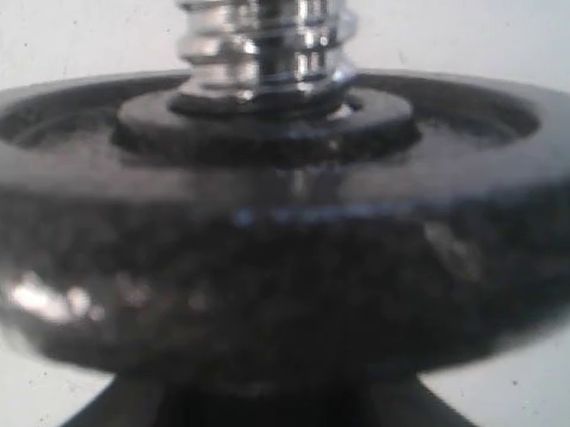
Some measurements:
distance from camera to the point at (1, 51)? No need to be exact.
19 centimeters
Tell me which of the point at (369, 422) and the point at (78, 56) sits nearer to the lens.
The point at (369, 422)
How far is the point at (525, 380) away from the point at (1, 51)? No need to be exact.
19 centimeters
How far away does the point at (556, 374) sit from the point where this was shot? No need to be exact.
17 centimeters
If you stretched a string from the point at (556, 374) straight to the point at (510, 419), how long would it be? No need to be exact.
2 centimeters
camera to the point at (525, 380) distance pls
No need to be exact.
17 centimeters
